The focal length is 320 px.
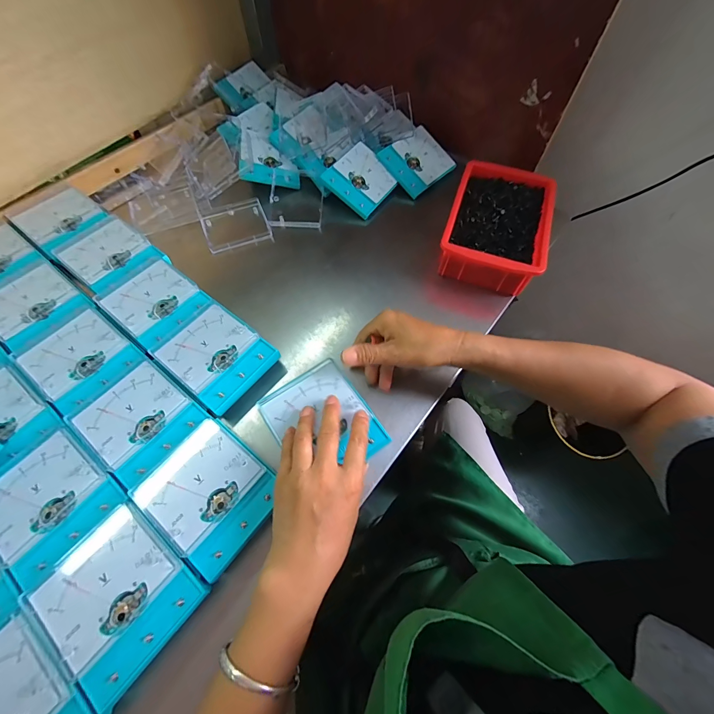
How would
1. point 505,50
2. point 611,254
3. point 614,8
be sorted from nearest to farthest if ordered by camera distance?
point 614,8 → point 505,50 → point 611,254

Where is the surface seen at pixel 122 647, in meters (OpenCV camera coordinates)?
(-0.187, 0.232, 0.257)

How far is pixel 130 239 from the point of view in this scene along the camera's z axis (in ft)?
1.483

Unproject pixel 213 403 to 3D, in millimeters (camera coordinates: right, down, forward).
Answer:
(-158, 51, 354)

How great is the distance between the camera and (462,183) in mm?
487

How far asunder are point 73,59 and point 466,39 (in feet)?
1.867

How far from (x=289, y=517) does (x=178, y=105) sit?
2.326 ft

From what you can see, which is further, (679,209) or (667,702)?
(679,209)

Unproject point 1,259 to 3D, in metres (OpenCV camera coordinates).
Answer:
(-0.477, -0.131, 0.433)

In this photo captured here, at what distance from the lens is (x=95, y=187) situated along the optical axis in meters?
0.522

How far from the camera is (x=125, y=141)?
56.5 cm

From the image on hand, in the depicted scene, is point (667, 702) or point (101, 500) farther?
point (101, 500)

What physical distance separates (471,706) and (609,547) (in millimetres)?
1100

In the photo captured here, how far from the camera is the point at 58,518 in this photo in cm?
29.9

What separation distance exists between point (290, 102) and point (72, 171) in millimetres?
386

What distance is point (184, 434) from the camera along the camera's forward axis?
0.338 m

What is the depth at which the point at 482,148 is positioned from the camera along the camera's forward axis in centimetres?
55.1

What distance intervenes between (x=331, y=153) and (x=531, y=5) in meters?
0.310

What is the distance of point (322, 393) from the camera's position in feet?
1.174

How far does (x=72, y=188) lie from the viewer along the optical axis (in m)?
0.484

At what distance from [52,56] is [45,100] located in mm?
58

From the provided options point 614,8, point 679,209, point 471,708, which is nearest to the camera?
point 471,708

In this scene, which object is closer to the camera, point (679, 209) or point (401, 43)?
point (401, 43)
